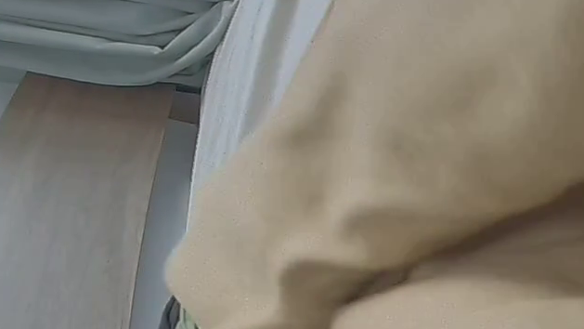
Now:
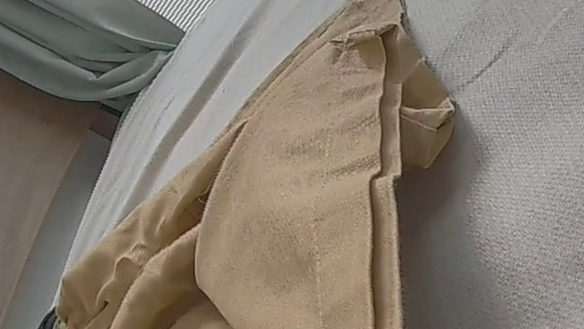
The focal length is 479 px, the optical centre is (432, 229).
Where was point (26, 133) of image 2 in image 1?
[101, 135]
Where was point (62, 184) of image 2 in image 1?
[156, 177]
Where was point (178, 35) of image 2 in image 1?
out of view
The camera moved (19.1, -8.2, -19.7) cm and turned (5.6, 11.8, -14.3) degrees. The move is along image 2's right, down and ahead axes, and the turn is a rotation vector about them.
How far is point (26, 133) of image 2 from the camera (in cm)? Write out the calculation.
Same point in image 1: (101, 135)
Lens distortion: too large to triangulate
Estimated depth ≈ 99.9 cm
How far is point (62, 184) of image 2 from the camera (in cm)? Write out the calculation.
Same point in image 1: (156, 177)
Lens distortion: too large to triangulate
Estimated depth ≈ 104.1 cm
